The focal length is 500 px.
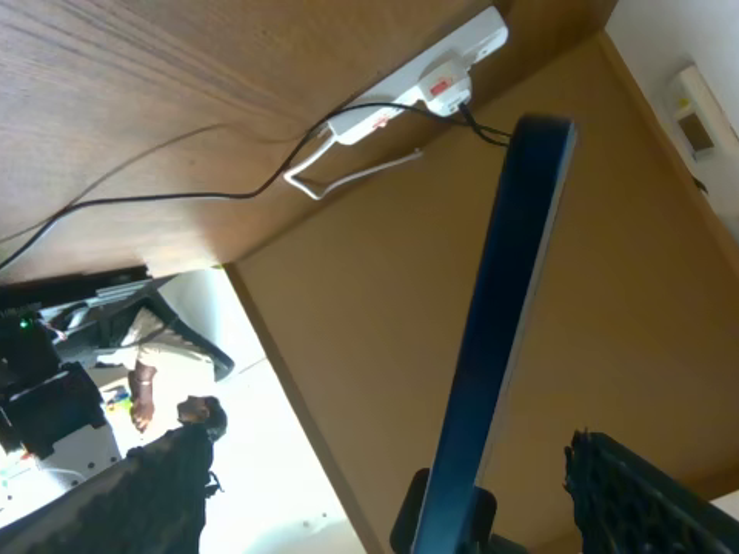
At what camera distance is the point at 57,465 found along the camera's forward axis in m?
0.48

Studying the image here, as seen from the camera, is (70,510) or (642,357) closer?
(70,510)

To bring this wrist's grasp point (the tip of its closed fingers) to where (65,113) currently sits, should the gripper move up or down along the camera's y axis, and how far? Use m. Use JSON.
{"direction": "up", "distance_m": 0.131}

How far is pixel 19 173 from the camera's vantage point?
0.34 m

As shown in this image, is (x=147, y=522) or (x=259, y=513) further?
(x=259, y=513)

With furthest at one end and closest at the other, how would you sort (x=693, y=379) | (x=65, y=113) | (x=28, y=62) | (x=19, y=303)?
(x=693, y=379)
(x=19, y=303)
(x=65, y=113)
(x=28, y=62)

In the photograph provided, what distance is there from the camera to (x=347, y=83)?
0.48 m

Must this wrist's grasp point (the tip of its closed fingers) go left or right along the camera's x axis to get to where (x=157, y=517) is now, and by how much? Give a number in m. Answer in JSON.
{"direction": "left", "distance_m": 0.039}

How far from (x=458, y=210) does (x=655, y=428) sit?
52.6cm

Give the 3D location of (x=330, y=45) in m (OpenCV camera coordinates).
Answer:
(-0.030, -0.182, 0.395)

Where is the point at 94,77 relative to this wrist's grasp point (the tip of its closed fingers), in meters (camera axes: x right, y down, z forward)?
(-0.159, -0.146, 0.195)

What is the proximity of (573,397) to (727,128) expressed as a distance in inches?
19.83

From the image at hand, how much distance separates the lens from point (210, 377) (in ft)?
8.56

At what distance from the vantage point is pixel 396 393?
0.98m

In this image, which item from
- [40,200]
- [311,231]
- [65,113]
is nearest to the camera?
[65,113]

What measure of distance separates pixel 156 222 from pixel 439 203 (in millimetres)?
527

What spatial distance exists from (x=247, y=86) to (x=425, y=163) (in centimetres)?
58.8

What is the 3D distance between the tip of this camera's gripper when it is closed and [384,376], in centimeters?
90.6

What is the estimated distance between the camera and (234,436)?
2.87 meters

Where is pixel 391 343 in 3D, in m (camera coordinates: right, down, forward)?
(0.045, 0.131, 0.978)

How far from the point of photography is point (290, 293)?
1.03 metres

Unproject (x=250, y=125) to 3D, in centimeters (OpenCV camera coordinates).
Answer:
(-10.6, -13.6, 45.6)

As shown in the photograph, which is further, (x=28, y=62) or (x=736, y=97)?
(x=736, y=97)

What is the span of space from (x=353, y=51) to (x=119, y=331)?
2226mm

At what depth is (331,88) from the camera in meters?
0.47

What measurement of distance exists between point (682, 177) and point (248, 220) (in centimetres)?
72.7

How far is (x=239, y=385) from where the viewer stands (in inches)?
111.85
